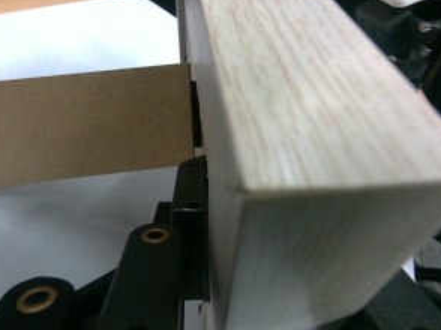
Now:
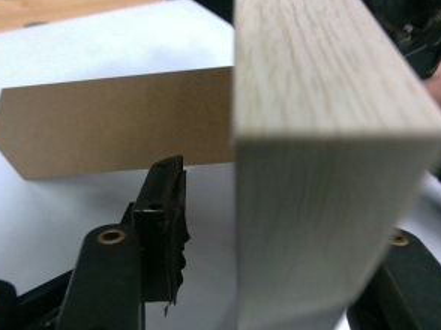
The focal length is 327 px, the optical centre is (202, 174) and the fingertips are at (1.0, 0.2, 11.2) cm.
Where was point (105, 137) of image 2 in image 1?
[43, 142]
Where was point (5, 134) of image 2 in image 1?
out of view
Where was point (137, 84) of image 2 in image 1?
[75, 84]
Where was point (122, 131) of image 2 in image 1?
[62, 135]
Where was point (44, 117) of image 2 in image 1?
out of view
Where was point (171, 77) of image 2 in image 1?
[114, 76]
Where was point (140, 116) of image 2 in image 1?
[81, 118]
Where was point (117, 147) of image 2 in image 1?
[58, 154]
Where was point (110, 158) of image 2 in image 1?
[50, 165]
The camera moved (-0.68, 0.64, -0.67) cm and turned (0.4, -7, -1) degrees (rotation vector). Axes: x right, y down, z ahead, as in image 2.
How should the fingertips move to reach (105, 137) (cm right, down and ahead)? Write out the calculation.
Same point in image 1: (43, 142)
Lens distortion: small
Without the rotation = (43, 142) rotated by (-0.4, 7, 1) degrees = (90, 144)
Disparity in x = 90 - 105 = -15 px
Pixels from centre = 90 - 202 = -112 px
Depth = (focal length * move right - pixels from centre * move ahead) / disparity = (327 * (-0.68) - (-112) * (-0.67)) / (-15) = (-222.36 - 75.04) / (-15) = -297.4 / (-15) = 19.8 cm
Right of the camera = (x - centre x) * depth / focal length = (105 - 202) * 19.8 / 327 = -5.9 cm
Down from the camera = (y - centre y) * depth / focal length = (137 - 174) * 19.8 / 327 = -2.2 cm
Offset = (right, down, depth) - fingertips = (-5.9, -2.2, 19.8) - (1.0, 0.2, 11.2) = (-6.9, -2.4, 8.6) cm
Would closing now pinch that exact spot? no
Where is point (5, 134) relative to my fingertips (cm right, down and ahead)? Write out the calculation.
Same point in image 1: out of view, so can't triangulate
Estimated depth ≈ 20.9 cm
Right of the camera ≈ -12.8 cm
Down from the camera ≈ -2.6 cm
Offset = (right, down, depth) - fingertips = (-12.8, -2.6, 20.9) - (1.0, 0.2, 11.2) = (-13.8, -2.8, 9.7) cm
Would closing now pinch that exact spot? no
